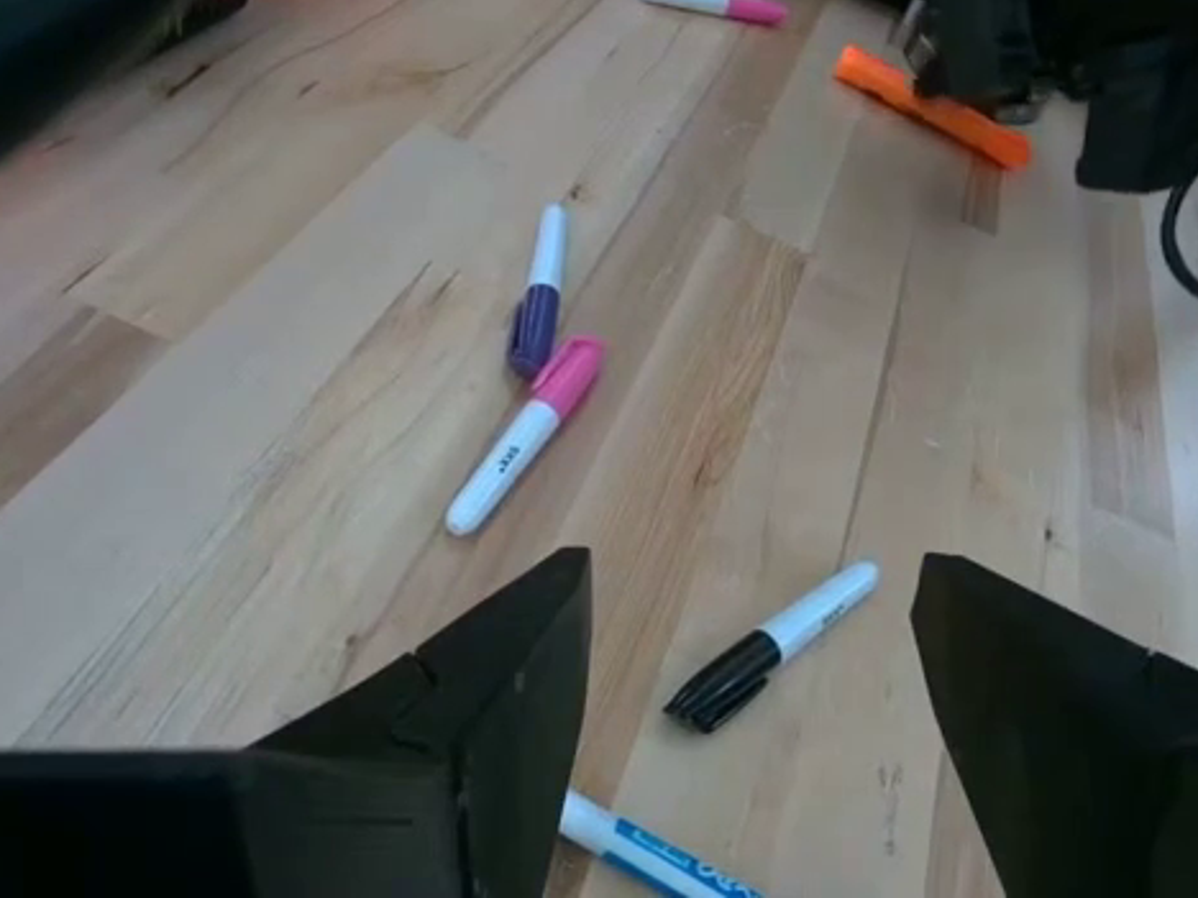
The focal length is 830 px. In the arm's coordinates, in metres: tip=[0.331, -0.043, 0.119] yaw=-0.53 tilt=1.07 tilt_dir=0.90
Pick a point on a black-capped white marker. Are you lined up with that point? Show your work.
Black-capped white marker: pixel (771, 648)
Spot straight below the gripper: (602, 838)
Error right in the picture ≈ 0.044 m
Error up in the picture ≈ 0.054 m
Picture right, in the arm's axes = (cos(yaw), sin(yaw)) = (cos(-0.53), sin(-0.53)) = (0.863, -0.506)
Picture up, in the arm's axes = (-sin(yaw), cos(yaw)) = (0.506, 0.863)
Move = error right × picture right + error up × picture up = 0.044 × (0.863, -0.506) + 0.054 × (0.506, 0.863) = (0.065, 0.024) m
Goal = tip + move = (0.331, -0.043) + (0.065, 0.024) = (0.396, -0.019) m
Distance to move = √(0.065² + 0.024²) = 0.069 m
Lined up (within 0.02 m)? 0.069 ≥ 0.02, so no
